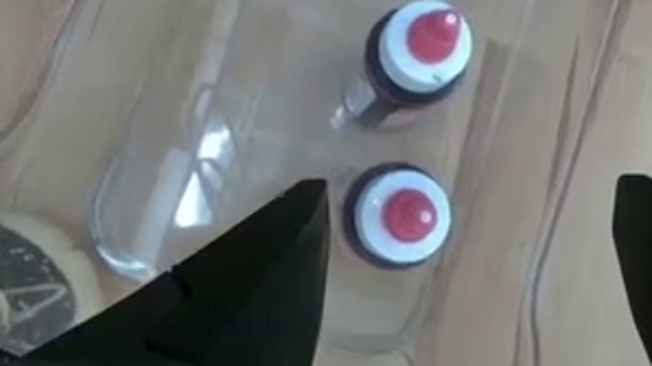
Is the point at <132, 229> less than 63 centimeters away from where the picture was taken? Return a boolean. true
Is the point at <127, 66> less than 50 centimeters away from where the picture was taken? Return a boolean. true
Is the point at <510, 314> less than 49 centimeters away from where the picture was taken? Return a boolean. true
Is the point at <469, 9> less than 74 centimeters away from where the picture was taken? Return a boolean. true
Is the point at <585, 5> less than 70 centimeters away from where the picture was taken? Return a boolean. true
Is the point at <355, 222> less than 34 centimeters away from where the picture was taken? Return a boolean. true
